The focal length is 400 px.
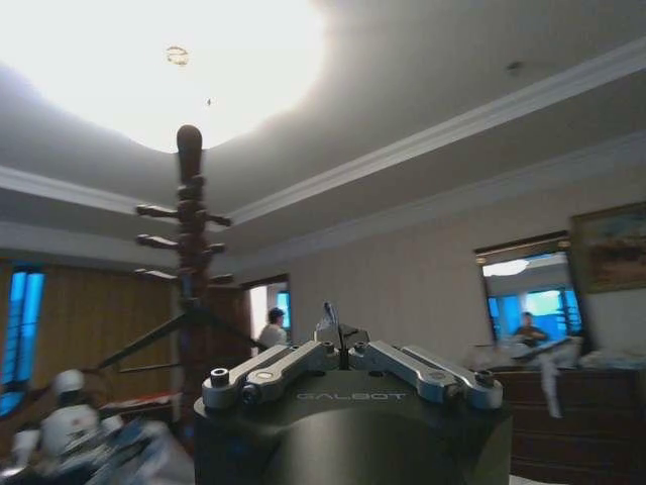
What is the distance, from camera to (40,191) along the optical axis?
10.264ft

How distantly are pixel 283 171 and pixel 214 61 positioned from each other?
1.415 metres

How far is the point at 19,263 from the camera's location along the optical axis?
4.275 meters

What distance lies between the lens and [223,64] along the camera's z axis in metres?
2.044

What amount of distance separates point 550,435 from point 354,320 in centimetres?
209.1

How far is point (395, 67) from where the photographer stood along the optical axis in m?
2.203

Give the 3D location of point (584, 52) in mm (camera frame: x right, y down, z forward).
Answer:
(1502, -1098, 2203)

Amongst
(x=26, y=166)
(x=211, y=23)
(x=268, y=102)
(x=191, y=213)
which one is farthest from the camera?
(x=26, y=166)

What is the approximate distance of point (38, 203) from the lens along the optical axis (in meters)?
3.307

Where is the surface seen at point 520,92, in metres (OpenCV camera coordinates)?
(1.299, -0.992, 2.518)

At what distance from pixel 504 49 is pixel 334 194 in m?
1.854

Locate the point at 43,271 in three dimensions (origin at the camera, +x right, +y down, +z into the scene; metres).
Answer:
(-3.110, 0.279, 4.441)

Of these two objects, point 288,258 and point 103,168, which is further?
point 288,258

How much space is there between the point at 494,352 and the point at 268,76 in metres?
2.517

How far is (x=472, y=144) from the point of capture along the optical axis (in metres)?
2.903

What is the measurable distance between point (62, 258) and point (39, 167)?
1548 millimetres

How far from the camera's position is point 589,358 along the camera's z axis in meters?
2.607

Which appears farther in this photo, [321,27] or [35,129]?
[35,129]

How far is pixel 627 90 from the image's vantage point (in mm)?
2383

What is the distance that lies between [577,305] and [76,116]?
3734mm

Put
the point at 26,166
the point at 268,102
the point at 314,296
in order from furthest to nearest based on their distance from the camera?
1. the point at 314,296
2. the point at 26,166
3. the point at 268,102

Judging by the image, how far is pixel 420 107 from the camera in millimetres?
2604

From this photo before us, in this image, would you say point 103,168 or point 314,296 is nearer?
point 103,168
